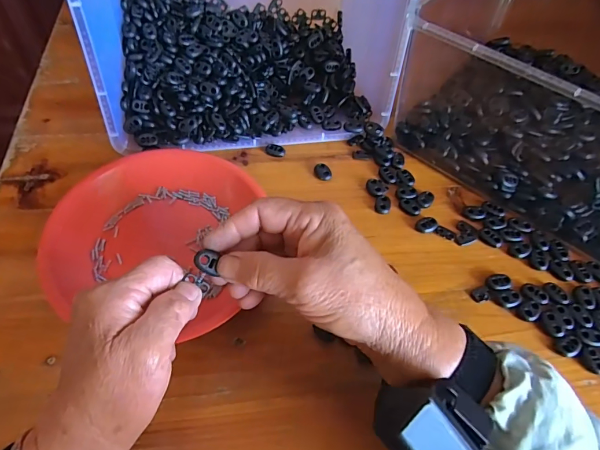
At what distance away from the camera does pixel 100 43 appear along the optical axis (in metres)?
0.358

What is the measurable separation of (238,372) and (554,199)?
13.31 inches

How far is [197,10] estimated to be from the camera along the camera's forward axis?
0.444m

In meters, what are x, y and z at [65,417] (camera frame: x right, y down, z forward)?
(-0.117, 0.096, 0.191)

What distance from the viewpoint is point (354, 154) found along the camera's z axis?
455mm

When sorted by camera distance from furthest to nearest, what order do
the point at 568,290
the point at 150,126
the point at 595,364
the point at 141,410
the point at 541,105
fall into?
1. the point at 541,105
2. the point at 150,126
3. the point at 568,290
4. the point at 595,364
5. the point at 141,410

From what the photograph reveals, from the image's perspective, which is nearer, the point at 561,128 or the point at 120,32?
the point at 120,32

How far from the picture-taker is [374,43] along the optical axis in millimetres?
444

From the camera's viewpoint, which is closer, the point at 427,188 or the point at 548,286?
the point at 548,286

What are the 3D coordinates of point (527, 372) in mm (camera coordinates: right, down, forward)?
(125, 81, 236)

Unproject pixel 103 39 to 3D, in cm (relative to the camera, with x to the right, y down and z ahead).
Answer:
(-18.5, -17.5, 36.4)

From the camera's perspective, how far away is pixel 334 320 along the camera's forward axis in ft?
0.739

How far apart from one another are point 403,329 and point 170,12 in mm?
414

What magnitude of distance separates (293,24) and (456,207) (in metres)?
0.292

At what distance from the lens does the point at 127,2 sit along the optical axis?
42.0 centimetres

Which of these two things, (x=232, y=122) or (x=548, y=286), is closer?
(x=548, y=286)

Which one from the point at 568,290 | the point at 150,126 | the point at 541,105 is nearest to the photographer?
the point at 568,290

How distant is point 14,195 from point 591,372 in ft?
1.753

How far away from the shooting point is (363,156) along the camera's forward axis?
45.5 centimetres

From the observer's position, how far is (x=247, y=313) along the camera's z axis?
1.108ft

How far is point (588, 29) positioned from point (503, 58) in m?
0.484

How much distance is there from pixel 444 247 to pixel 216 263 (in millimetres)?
234

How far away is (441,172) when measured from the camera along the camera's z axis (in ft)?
1.476
